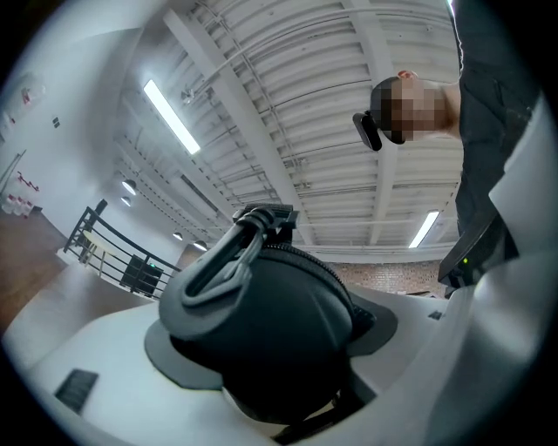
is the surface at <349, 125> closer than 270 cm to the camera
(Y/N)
Y

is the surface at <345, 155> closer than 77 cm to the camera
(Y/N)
N

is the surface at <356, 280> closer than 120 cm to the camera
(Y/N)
N

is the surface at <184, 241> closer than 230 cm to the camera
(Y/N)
N

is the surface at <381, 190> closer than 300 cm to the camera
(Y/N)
Y

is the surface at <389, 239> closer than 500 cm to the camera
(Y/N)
Y

